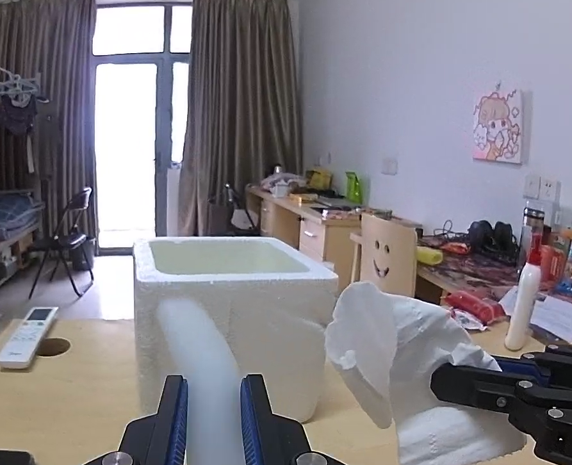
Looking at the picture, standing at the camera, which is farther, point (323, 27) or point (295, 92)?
point (295, 92)

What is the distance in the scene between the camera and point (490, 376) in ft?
0.51

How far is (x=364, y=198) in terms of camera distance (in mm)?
2616

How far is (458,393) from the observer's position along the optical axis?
6.31 inches

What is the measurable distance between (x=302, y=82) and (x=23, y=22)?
283.5cm

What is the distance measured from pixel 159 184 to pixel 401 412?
3.80 meters

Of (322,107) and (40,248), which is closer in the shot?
(40,248)

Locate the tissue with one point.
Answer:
(396, 345)

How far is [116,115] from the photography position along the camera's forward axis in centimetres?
347.0

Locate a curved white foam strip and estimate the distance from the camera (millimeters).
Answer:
(204, 371), 124 millimeters

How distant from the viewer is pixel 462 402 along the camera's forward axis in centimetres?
15.9

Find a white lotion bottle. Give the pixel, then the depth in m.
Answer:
[518,307], 0.575 m

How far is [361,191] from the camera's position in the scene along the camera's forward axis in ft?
8.72

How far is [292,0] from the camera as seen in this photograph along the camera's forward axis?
3615 millimetres

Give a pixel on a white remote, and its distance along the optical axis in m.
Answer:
[27, 335], 0.444 m

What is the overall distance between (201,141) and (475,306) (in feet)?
10.54

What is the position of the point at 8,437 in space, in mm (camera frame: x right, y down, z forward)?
(-262, 195, 272)

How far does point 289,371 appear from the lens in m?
0.35

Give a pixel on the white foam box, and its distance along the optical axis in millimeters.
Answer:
[262,326], 328 millimeters

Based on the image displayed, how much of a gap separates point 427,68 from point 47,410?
6.973 feet

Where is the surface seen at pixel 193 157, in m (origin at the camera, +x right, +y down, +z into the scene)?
(-0.838, -0.713, 3.572)

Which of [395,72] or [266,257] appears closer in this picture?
[266,257]
